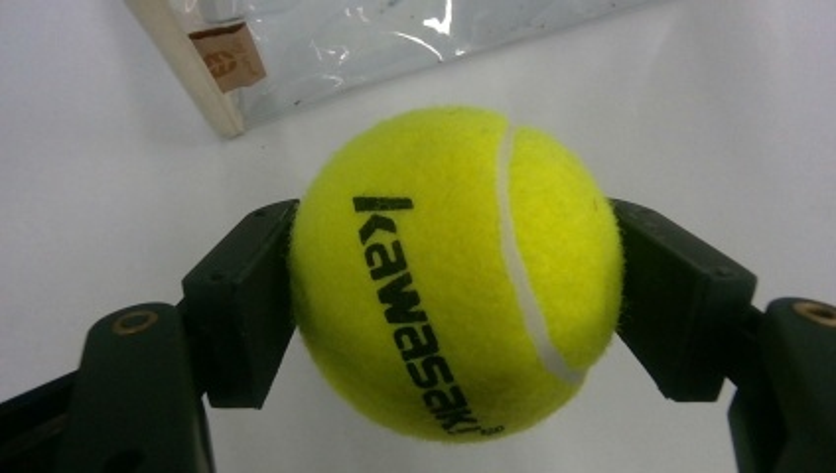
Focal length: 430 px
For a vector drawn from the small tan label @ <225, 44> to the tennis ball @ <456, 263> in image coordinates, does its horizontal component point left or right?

right

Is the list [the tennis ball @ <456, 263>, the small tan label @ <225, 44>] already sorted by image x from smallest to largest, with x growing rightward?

no

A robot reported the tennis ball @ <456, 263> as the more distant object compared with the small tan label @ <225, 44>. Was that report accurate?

no

